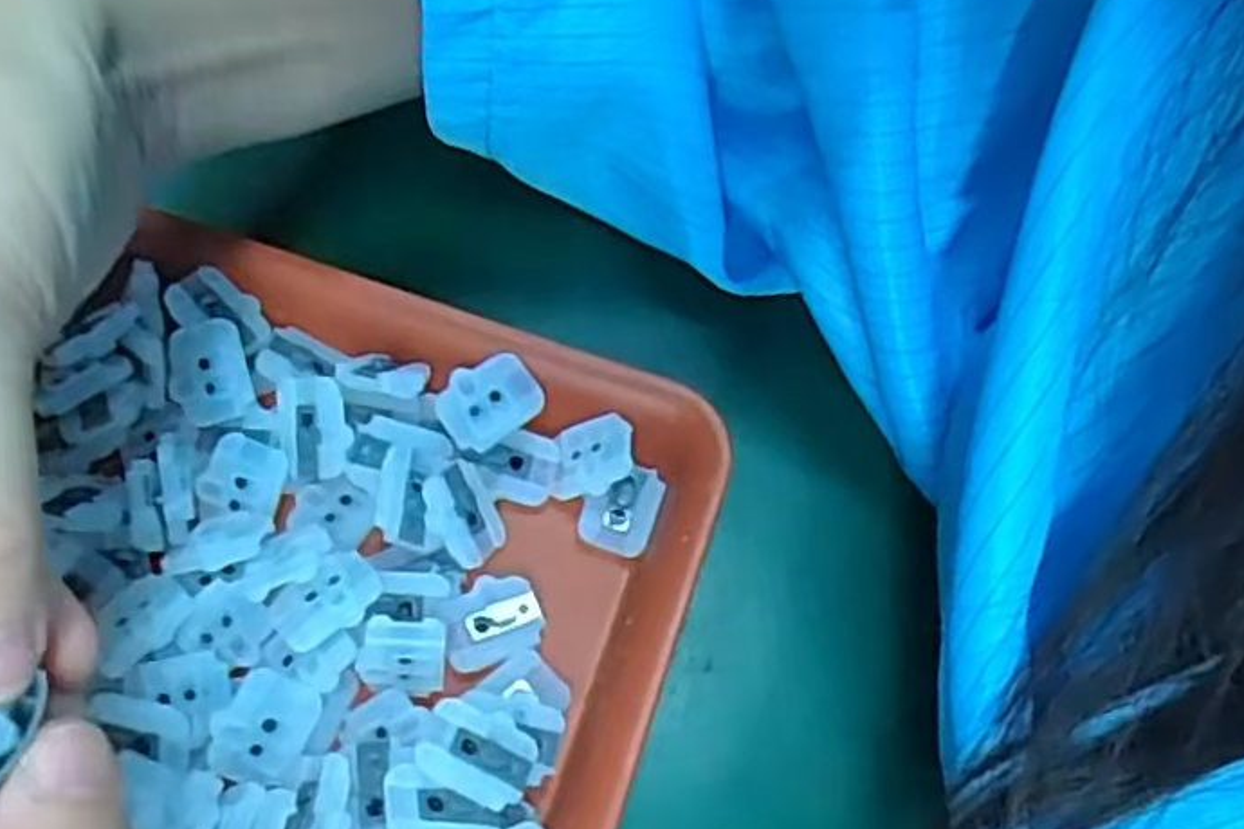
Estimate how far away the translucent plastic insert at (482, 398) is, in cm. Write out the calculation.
Endpoints: (445, 431), (530, 372)
Actual size ≈ 2.3 cm
Apparent size = √((530 − 445)² + (431 − 372)²) = 103 px
Focal length ≈ 1120 px
Depth = focal length × actual size / apparent size = 1120 × 2.3 / 103 = 25.0 cm
